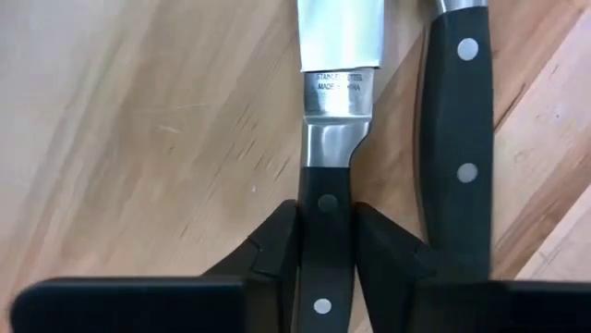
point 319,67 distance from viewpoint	7.6 cm.
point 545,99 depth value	8.1 cm.
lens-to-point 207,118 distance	8.0 cm.
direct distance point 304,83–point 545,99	6.7 cm.
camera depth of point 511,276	9.6 cm.
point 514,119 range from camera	8.3 cm.
